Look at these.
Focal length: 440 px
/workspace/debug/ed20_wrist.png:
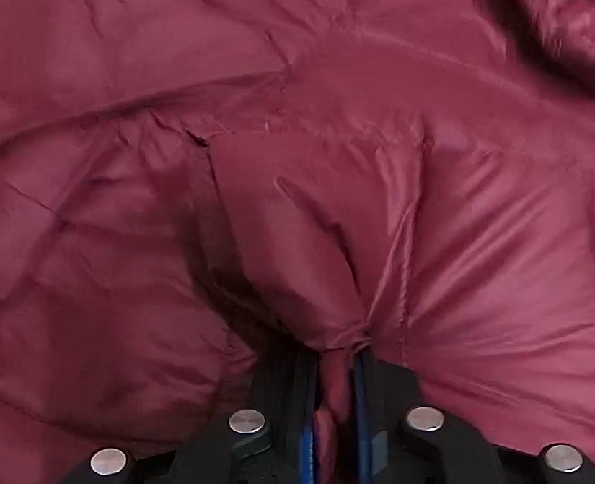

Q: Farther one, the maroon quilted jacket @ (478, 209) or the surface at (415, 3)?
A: Looks like the surface at (415, 3).
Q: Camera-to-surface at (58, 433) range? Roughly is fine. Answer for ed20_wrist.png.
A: Looks like 0.10 m.
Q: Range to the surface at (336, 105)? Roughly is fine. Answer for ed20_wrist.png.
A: Depth: 0.16 m.
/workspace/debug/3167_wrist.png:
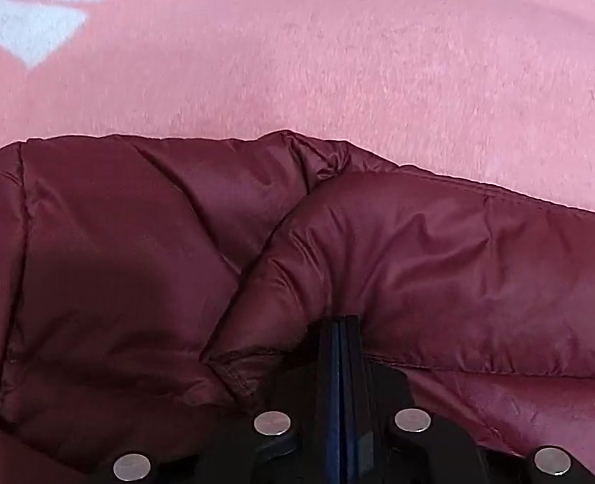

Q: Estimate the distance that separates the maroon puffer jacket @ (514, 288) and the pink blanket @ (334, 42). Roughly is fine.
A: About 0.11 m apart.
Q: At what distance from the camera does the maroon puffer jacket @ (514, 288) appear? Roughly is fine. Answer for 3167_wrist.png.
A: Roughly 0.10 m from the viewpoint.
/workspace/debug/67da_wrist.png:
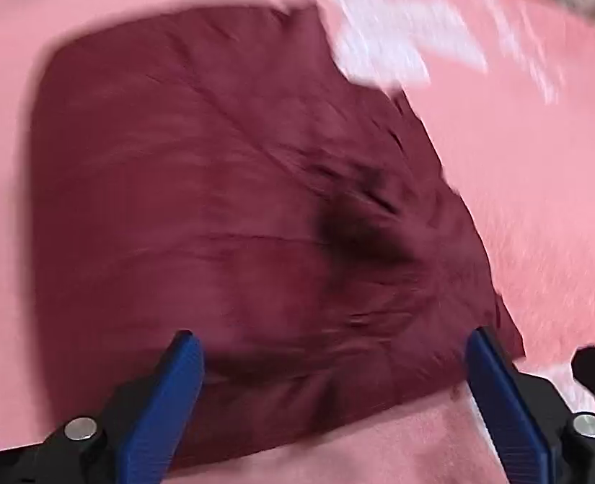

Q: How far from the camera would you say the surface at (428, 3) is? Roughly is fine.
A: The camera is 0.58 m from the surface at (428, 3).
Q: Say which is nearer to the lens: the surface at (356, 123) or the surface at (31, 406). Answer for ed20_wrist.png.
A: The surface at (31, 406), by the look of it.
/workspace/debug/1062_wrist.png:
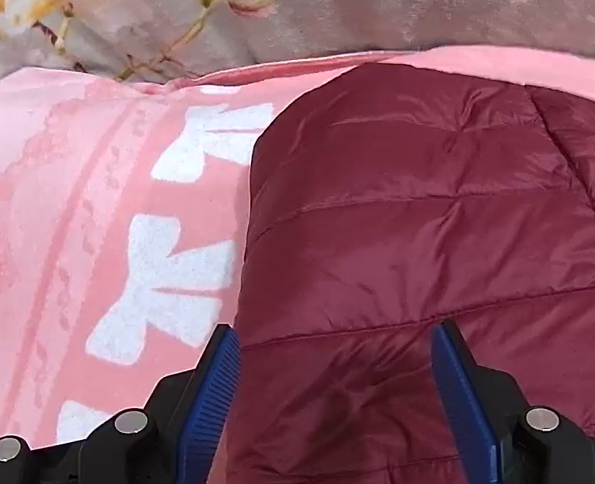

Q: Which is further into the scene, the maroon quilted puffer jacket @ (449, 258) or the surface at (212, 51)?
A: the surface at (212, 51)
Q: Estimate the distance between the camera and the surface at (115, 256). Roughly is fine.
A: The camera is 0.32 m from the surface at (115, 256).
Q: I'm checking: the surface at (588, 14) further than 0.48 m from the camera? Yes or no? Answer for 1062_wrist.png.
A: No
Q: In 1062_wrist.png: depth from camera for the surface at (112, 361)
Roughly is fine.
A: The surface at (112, 361) sits about 0.27 m away.
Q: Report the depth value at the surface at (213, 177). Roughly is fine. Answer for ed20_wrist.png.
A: Approximately 0.13 m.
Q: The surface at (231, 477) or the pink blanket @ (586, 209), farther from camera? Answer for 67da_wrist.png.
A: The pink blanket @ (586, 209) sits farther back.
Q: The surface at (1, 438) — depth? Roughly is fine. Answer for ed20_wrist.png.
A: Close to 0.09 m.
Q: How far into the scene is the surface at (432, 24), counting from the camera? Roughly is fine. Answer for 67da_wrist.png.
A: Estimated at 0.55 m.
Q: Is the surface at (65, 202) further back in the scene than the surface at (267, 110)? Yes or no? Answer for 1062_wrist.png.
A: No
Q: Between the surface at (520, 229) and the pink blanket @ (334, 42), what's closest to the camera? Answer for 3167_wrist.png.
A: Closer: the surface at (520, 229)
